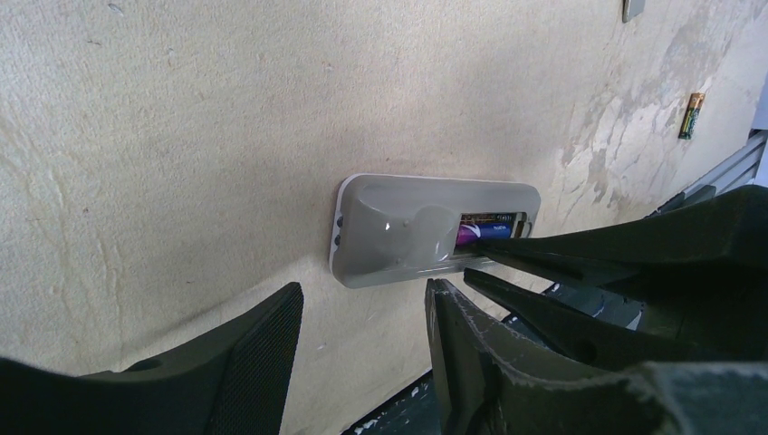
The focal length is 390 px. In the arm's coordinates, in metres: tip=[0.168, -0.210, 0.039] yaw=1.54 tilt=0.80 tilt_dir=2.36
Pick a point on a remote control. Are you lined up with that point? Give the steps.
Remote control: pixel (408, 231)
Spot straight below the gripper: (348, 270)
Offset right in the image ~ 0.026 m
Offset up in the image ~ 0.014 m
Image right, in the arm's axes = (cos(yaw), sin(yaw)) = (cos(1.54), sin(1.54)) = (0.031, 1.000)
Image up, in the arm's axes = (-sin(yaw), cos(yaw)) = (-1.000, 0.031)
Move = offset right * image right + offset up * image up = 0.026 * (0.031, 1.000) + 0.014 * (-1.000, 0.031) = (-0.013, 0.026) m
Target = tip + move = (0.168, -0.210) + (-0.013, 0.026) = (0.155, -0.184) m
Length of the move = sqrt((-0.013)**2 + 0.026**2) = 0.029 m
Lined up (within 0.02 m)? 0.029 >= 0.02, so no
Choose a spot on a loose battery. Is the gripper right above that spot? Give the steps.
Loose battery: pixel (692, 115)
Spot straight below the gripper: (348, 270)
Offset right in the image ~ 0.385 m
Offset up in the image ~ 0.059 m
Image right, in the arm's axes = (cos(yaw), sin(yaw)) = (cos(1.54), sin(1.54)) = (0.031, 1.000)
Image up, in the arm's axes = (-sin(yaw), cos(yaw)) = (-1.000, 0.031)
Move = offset right * image right + offset up * image up = 0.385 * (0.031, 1.000) + 0.059 * (-1.000, 0.031) = (-0.047, 0.387) m
Target = tip + move = (0.168, -0.210) + (-0.047, 0.387) = (0.121, 0.177) m
Length of the move = sqrt((-0.047)**2 + 0.387**2) = 0.390 m
Lined up (within 0.02 m)? 0.390 >= 0.02, so no
